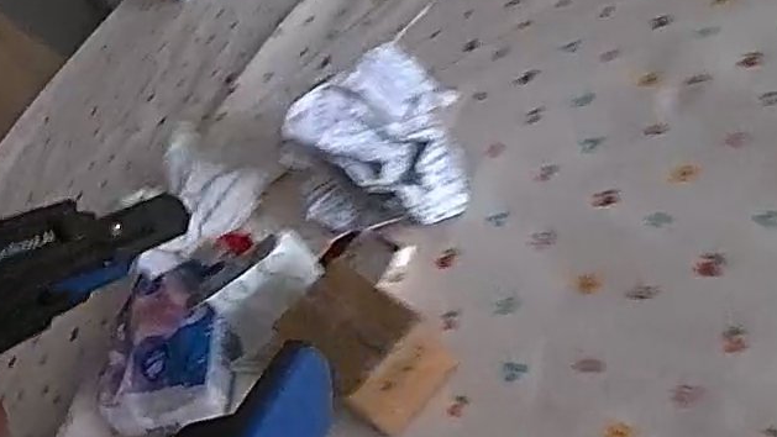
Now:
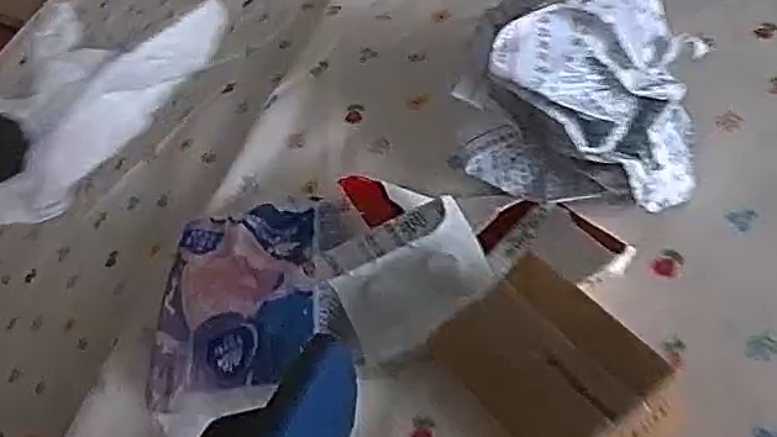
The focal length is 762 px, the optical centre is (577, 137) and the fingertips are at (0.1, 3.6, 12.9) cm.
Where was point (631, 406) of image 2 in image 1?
[394, 346]
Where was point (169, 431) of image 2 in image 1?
[114, 423]
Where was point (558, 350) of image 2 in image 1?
[353, 321]
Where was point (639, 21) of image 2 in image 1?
[397, 85]
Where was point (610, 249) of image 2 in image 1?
[400, 253]
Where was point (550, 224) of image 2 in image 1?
[365, 245]
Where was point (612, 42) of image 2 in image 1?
[372, 103]
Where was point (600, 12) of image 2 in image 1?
[356, 84]
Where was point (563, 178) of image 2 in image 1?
[375, 211]
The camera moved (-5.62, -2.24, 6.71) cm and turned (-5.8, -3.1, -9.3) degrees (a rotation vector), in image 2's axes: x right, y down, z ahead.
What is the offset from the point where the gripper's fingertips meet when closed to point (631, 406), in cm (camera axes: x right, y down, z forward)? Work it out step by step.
In image 1: (394, 346)
Lens distortion: too large to triangulate
Estimated depth ~ 13.5 cm
Right of the camera ~ 1.0 cm
Down from the camera ~ 5.0 cm
From the fingertips = (right, down, depth) - fingertips = (1.0, 5.0, 13.5) - (0.1, 3.6, 12.9) = (0.9, 1.4, 0.6) cm
Between the fingers? maybe
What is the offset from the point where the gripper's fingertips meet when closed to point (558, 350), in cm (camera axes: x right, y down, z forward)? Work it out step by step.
In image 1: (353, 321)
Lens distortion: too large to triangulate
Estimated depth ~ 14.7 cm
Right of the camera = (x - centre x) * depth / focal length = (558 - 577) * 14.7 / 762 = -0.4 cm
Down from the camera = (y - centre y) * depth / focal length = (350 - 137) * 14.7 / 762 = 4.1 cm
From the fingertips = (right, down, depth) - fingertips = (-0.4, 4.1, 14.7) - (0.1, 3.6, 12.9) = (-0.5, 0.5, 1.8) cm
Between the fingers? no
